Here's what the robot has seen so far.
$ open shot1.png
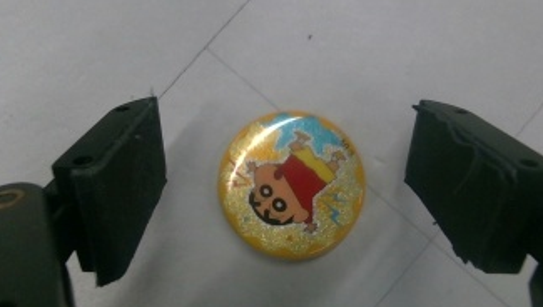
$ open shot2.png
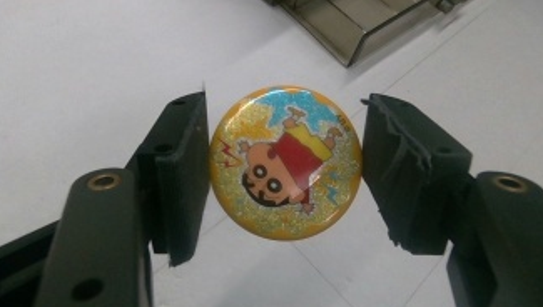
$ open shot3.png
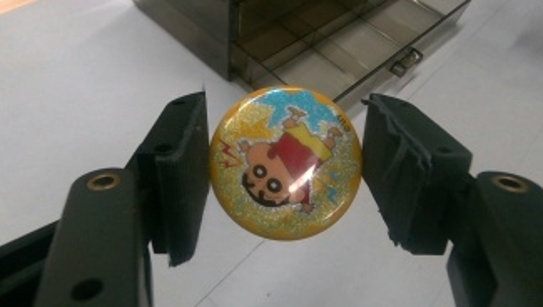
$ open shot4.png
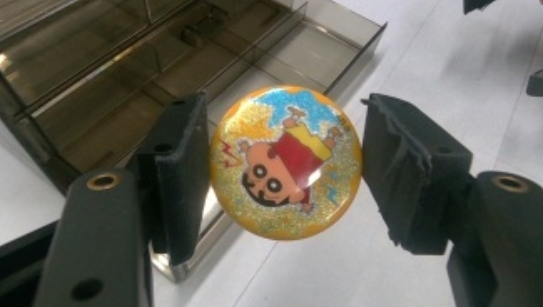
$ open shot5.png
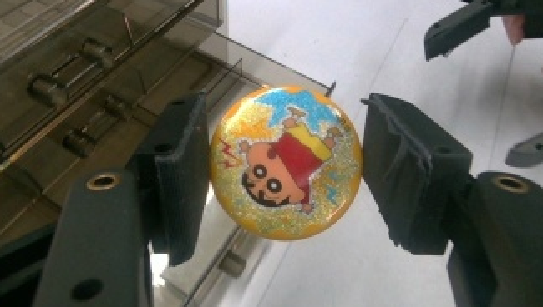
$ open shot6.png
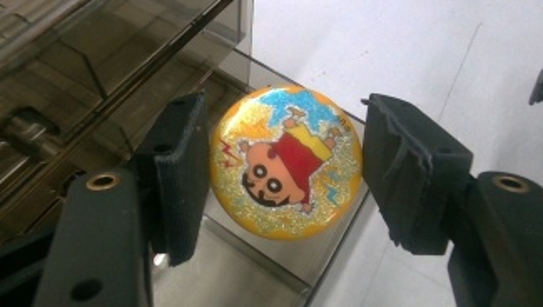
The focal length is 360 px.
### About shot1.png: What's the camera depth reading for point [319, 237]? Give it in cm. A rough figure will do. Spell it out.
eleven centimetres

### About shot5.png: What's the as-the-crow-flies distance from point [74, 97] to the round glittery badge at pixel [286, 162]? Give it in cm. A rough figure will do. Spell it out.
eleven centimetres

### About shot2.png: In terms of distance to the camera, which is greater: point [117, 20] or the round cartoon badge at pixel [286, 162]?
point [117, 20]

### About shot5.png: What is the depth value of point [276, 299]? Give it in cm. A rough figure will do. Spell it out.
eighteen centimetres

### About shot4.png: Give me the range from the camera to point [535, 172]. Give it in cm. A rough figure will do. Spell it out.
twenty-five centimetres

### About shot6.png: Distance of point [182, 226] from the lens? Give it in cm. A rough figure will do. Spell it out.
eight centimetres

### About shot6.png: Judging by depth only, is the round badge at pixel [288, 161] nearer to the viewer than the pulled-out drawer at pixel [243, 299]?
yes

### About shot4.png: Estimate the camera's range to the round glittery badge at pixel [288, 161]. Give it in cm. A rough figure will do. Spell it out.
nine centimetres

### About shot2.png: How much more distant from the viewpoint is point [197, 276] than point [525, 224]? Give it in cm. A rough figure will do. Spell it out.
eleven centimetres

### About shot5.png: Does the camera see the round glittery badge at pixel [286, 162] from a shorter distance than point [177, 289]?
yes

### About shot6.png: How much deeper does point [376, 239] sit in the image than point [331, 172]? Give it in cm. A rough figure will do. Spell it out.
eight centimetres

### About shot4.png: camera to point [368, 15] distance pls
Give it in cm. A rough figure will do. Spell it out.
thirty-three centimetres

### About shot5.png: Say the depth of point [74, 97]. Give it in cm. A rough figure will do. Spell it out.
fifteen centimetres

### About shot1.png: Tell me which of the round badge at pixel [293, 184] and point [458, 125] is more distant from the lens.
the round badge at pixel [293, 184]

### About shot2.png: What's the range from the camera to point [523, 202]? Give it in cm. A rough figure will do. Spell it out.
seven centimetres

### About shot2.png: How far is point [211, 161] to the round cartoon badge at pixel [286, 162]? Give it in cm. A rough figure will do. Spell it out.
two centimetres

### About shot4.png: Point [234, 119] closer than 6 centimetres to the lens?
no

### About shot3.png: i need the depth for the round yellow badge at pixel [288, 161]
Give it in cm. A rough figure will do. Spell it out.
nine centimetres

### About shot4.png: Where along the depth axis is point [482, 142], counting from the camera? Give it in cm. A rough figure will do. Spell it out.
twenty-six centimetres

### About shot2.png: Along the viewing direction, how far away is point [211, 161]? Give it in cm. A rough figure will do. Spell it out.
ten centimetres

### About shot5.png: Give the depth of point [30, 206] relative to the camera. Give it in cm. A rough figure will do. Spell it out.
sixteen centimetres

